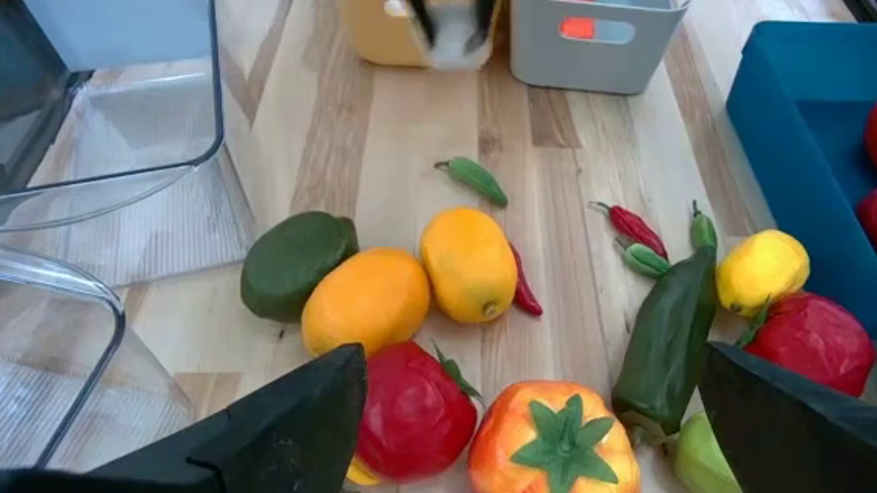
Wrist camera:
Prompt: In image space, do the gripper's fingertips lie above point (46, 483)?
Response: Yes.

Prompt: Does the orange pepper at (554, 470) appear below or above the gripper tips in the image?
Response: Below.

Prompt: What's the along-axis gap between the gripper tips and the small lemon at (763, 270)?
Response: 19.0 cm.

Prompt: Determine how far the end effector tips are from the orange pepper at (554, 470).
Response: 12.5 cm.

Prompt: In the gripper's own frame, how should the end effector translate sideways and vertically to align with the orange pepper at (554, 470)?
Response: Right by 1.7 cm, down by 9.6 cm.

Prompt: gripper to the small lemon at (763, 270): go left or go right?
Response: Right.

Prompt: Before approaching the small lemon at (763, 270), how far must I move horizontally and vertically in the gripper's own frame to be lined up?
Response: Right by 15.3 cm, down by 4.4 cm.

